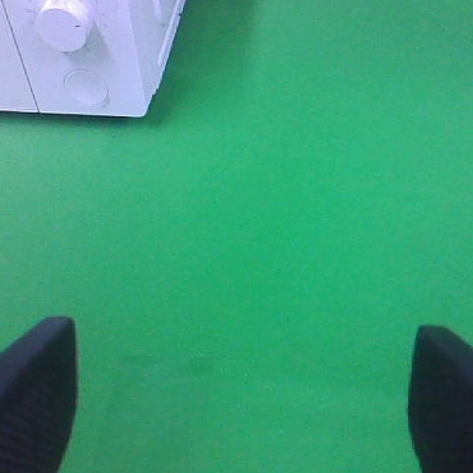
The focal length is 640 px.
Q1. If you push the round button at pixel 86,87 toward the centre of the photo, on which side of it are you, left or right?
A1. left

Q2. If the round button at pixel 86,87 were pushed to the left in the image, would it end up nearer the photo's centre?
A2. no

